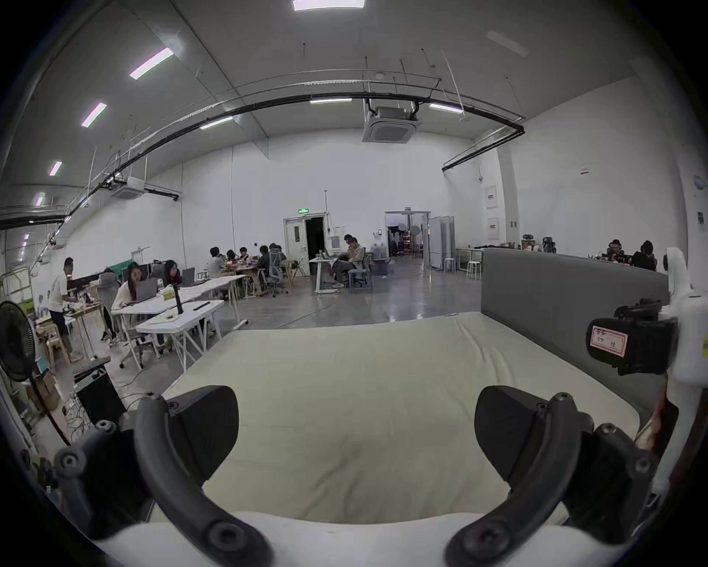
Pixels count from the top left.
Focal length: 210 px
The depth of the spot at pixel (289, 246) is 697.1cm.
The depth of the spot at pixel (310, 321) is 297.7cm.
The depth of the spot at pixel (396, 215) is 785.0cm.
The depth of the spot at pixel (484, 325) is 121.8cm.
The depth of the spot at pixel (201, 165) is 605.0cm.
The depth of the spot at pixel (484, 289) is 140.0cm.
